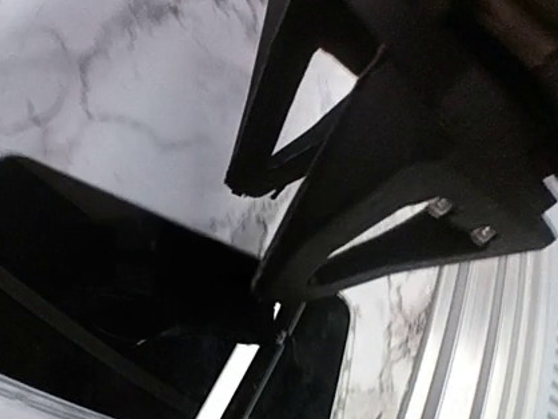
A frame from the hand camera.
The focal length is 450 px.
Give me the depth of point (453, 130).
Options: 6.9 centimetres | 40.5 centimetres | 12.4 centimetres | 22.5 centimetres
6.9 centimetres
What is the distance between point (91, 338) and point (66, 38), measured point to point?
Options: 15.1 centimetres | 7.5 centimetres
15.1 centimetres
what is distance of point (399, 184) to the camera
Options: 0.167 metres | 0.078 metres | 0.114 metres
0.078 metres
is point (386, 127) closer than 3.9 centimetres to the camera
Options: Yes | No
No
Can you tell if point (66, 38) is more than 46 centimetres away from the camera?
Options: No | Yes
No
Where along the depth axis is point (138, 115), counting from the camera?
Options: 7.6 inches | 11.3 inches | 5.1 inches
7.6 inches
